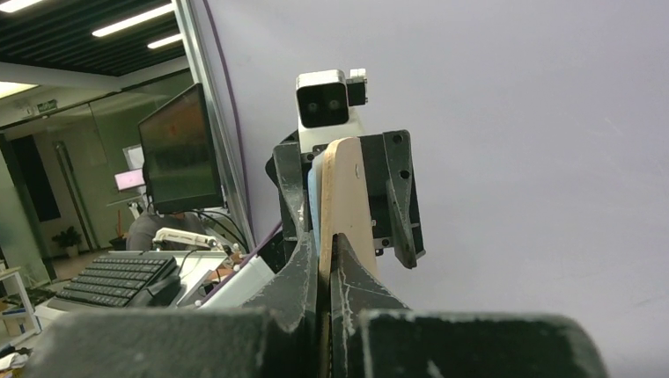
- What's the depth of the point at (203, 148) in this frame? [m]
- 0.63 m
- I want to know how far the point at (63, 246) is from the camera. [m]
- 4.81 m
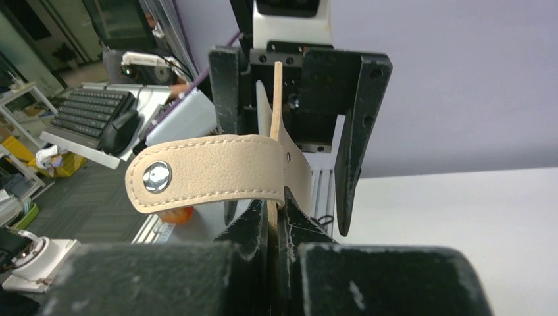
- What's the depth of the point at (485, 158) in this frame? [m]
- 0.70 m
- I want to know how far the point at (87, 91) is from the camera. [m]
- 0.73 m
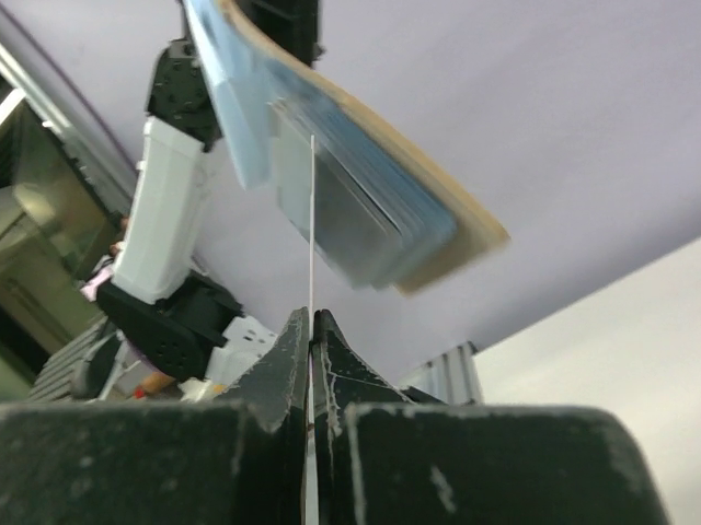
- What's the depth of the point at (391, 161) in this frame? [m]
- 0.12 m
- I want to know how far the point at (633, 237) is from the camera. [m]
- 0.70 m
